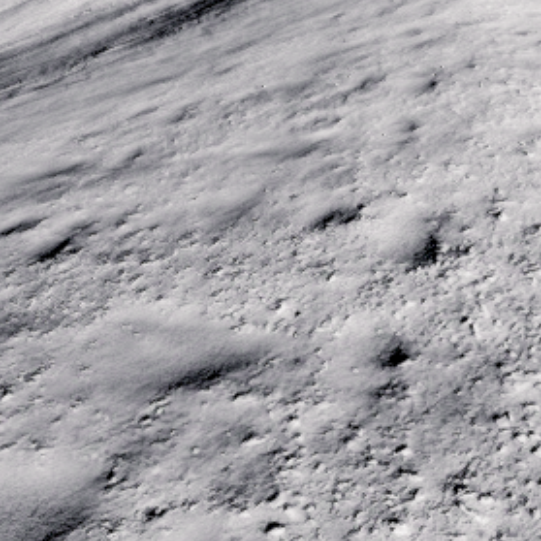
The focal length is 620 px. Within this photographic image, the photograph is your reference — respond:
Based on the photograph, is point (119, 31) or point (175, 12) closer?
point (175, 12)

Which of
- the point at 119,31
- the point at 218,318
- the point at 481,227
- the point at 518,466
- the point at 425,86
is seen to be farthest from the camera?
the point at 119,31

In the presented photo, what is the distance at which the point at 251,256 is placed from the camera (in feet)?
20.8

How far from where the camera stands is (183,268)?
6387mm

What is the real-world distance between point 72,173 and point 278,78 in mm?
4179

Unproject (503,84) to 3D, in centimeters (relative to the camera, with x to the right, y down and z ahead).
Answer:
(318, -263, 876)

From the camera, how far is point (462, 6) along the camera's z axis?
1209 centimetres

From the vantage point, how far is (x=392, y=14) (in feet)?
42.0

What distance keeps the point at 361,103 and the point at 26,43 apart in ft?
106

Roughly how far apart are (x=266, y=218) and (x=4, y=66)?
2646cm

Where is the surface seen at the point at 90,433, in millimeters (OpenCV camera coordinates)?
(-1301, 1116, 4586)

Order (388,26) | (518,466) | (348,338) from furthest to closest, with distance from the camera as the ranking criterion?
(388,26) > (348,338) > (518,466)

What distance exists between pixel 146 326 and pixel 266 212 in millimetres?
2073

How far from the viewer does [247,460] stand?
4.26 m

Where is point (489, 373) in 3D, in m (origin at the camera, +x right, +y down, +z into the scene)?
(1.47, 0.64, 4.77)

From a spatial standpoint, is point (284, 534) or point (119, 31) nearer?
point (284, 534)

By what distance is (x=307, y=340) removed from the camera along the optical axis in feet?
17.4

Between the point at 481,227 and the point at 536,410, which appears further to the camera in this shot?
the point at 481,227

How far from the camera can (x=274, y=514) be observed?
3.89 m

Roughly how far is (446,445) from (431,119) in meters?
5.16

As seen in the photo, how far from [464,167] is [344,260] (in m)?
2.04

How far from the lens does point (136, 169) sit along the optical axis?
893cm

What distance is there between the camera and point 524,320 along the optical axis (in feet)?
16.9
